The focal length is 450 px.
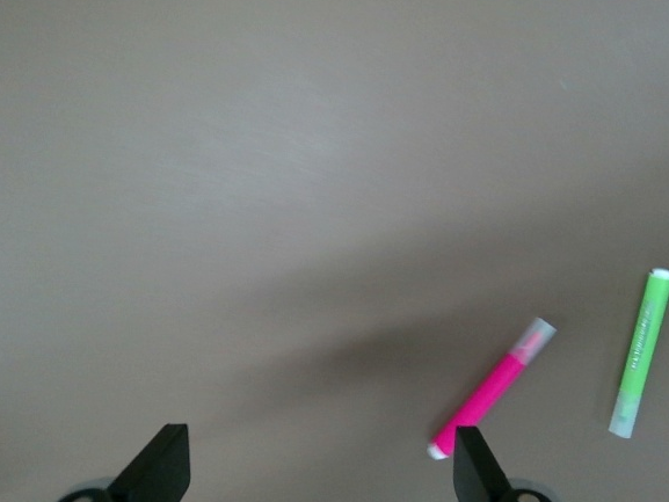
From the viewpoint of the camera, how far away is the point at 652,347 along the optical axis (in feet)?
1.069

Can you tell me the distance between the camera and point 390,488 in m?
0.346

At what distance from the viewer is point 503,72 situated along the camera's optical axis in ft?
1.027

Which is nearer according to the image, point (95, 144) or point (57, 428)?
point (95, 144)

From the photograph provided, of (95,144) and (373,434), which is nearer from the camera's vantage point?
(95,144)

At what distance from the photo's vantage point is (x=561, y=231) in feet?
1.069

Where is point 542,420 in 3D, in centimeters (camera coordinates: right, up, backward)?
(16.3, -13.3, -34.2)

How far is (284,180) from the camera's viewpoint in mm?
320

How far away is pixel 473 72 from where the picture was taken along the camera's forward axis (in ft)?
1.027

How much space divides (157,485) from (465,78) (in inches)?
11.82

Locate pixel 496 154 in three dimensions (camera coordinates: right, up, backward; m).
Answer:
(0.116, 0.069, -0.319)

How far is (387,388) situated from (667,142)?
0.902 ft

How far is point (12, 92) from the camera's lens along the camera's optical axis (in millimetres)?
312

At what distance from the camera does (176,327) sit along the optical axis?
331 mm

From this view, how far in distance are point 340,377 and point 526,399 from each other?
0.147 metres

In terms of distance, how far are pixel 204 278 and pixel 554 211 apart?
0.853ft
